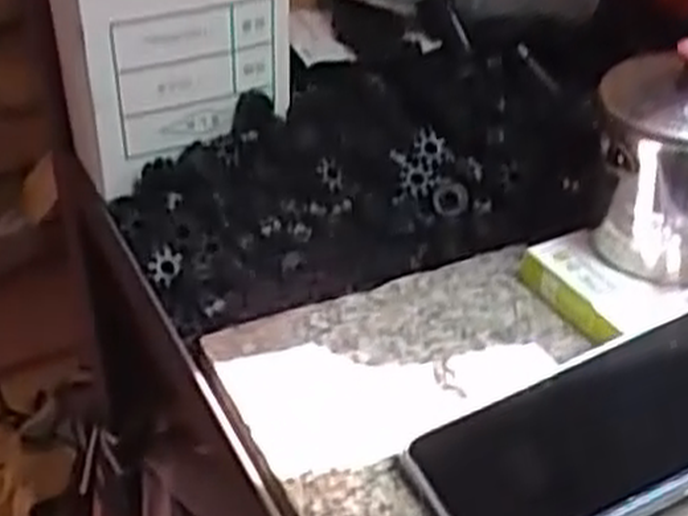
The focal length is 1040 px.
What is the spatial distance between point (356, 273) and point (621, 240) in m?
0.134

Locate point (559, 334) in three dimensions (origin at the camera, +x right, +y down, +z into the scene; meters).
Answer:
(0.101, 0.036, 0.485)

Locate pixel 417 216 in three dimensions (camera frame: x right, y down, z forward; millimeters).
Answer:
(40, -23, 563)

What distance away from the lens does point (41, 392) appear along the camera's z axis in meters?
1.342

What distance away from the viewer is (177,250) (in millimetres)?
537

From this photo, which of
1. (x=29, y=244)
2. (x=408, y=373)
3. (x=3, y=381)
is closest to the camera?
(x=408, y=373)

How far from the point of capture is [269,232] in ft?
1.812

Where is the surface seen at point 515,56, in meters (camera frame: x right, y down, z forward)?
(0.100, -0.118, 0.608)

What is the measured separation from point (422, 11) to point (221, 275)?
20.8 centimetres

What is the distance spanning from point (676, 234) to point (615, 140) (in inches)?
2.09

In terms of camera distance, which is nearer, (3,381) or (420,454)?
(420,454)

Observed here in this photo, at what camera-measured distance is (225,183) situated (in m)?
0.571

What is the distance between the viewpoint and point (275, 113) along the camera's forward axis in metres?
0.599

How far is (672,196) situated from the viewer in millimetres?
462

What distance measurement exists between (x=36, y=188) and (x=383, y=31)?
62.6 cm

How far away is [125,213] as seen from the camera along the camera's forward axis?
57.6 cm

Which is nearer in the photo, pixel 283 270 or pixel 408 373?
pixel 408 373

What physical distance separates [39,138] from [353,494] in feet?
2.478

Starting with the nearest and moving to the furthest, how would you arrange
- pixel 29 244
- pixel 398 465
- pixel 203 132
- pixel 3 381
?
pixel 398 465 → pixel 203 132 → pixel 29 244 → pixel 3 381

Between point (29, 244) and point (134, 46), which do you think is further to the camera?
point (29, 244)

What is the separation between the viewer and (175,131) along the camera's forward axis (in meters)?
0.584

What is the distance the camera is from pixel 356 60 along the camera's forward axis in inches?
23.56

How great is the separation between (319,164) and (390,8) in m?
0.124
